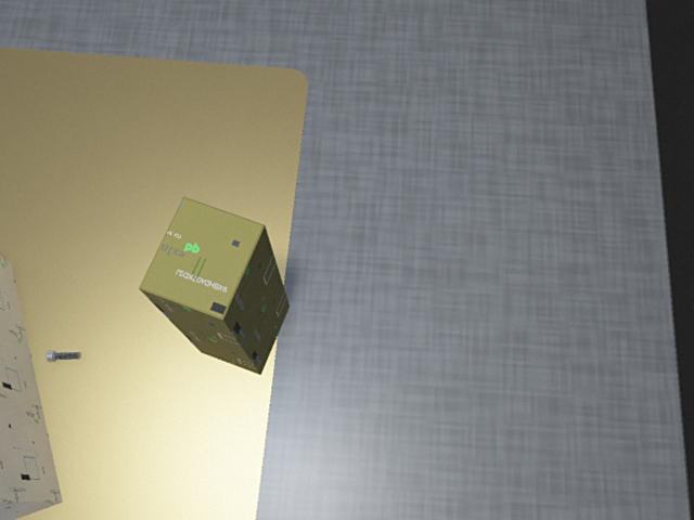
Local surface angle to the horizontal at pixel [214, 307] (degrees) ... 1 deg
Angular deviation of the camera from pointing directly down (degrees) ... 19 deg
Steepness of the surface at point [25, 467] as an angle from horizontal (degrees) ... 90 deg
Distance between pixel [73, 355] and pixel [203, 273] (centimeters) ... 18.3 cm
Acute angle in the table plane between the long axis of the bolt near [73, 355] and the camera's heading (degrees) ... 89 deg
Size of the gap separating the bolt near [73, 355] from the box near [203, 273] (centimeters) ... 7.9 cm
